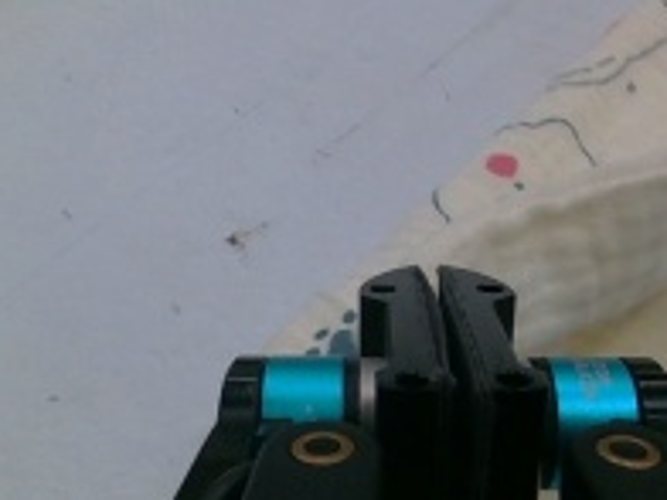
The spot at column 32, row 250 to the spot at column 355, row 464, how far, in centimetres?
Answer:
18.4 centimetres.
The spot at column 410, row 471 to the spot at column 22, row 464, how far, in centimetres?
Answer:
13.5 centimetres.
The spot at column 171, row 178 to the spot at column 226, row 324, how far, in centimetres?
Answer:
6.3 centimetres.
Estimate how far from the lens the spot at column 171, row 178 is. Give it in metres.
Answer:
0.238 metres.
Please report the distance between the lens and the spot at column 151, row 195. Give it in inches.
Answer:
9.2 inches.
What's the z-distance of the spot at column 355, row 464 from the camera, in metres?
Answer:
0.069 metres.
